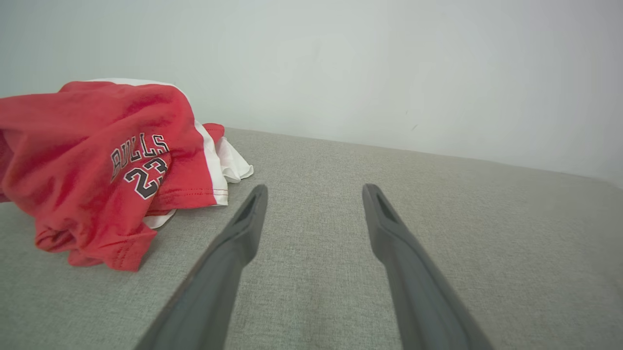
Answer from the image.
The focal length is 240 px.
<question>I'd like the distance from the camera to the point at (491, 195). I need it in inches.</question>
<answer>13.0 inches</answer>
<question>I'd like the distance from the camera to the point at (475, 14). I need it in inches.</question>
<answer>18.0 inches</answer>
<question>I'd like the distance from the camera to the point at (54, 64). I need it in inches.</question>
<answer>20.9 inches</answer>
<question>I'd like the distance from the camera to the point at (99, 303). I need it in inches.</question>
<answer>6.5 inches</answer>
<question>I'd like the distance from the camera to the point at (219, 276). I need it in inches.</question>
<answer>2.5 inches</answer>
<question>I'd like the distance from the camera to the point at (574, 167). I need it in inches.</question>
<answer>24.7 inches</answer>
